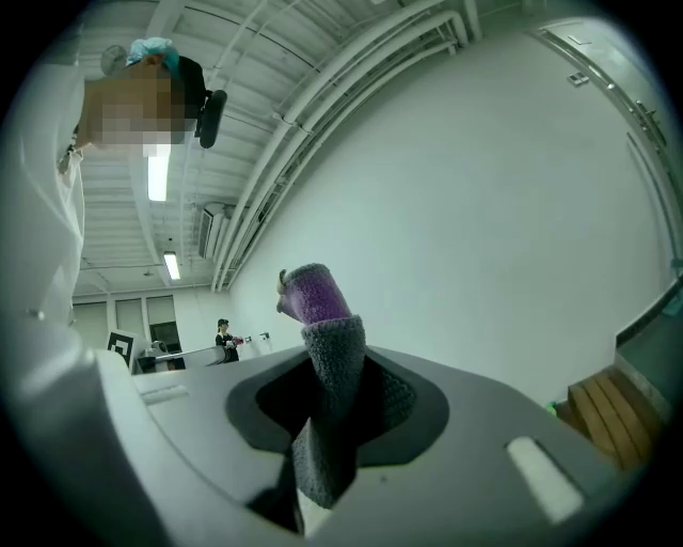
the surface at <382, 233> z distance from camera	4 ft
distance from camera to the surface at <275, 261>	7 ft
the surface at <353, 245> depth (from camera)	4 ft
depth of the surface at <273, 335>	8 ft
